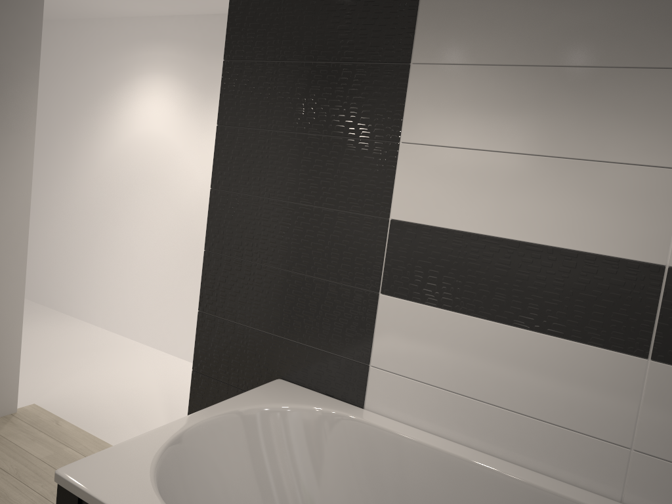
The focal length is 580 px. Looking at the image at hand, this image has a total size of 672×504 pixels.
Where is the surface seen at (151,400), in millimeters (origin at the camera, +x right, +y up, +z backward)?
(-1145, -1043, -3616)

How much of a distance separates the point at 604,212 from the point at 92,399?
3.09 meters

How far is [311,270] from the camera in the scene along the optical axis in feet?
7.61

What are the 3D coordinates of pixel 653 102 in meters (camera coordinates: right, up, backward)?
(0.92, 0.38, -1.68)

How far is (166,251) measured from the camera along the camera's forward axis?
4.44 meters

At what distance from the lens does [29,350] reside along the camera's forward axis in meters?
4.17

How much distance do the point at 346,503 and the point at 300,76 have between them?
1.62 metres

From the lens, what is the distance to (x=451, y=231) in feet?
6.60

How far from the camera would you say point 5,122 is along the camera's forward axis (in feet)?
9.61

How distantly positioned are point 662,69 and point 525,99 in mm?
385

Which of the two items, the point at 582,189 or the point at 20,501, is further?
the point at 20,501

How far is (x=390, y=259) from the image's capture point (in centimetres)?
213

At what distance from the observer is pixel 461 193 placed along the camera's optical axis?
1989 millimetres

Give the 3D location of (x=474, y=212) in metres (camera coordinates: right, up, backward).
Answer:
(0.47, 0.07, -1.97)

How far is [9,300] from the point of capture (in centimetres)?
310

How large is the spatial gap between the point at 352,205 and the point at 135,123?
2971mm

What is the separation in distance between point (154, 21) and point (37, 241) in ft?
7.62

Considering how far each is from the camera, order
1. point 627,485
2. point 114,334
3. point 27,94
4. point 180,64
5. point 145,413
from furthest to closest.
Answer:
point 114,334, point 180,64, point 145,413, point 27,94, point 627,485

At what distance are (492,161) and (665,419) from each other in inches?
36.5

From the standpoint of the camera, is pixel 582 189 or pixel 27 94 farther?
pixel 27 94

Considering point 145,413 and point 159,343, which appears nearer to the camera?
point 145,413

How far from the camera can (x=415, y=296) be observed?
82.3 inches

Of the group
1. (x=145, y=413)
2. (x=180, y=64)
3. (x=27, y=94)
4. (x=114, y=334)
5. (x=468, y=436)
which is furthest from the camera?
(x=114, y=334)
